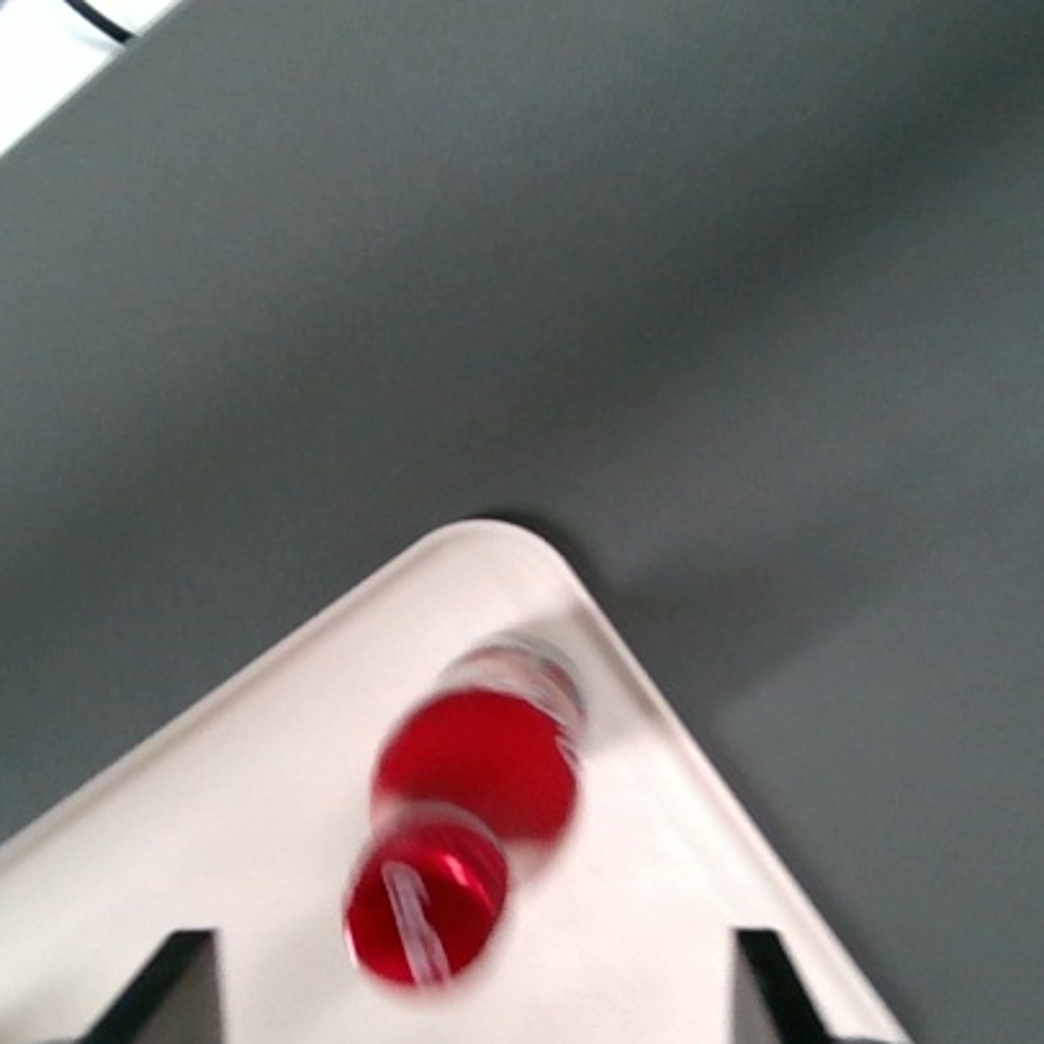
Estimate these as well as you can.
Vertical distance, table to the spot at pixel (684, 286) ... 0.0 centimetres
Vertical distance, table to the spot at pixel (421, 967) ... 17.7 centimetres
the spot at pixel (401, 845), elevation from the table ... 17.2 centimetres
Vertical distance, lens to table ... 33.8 centimetres
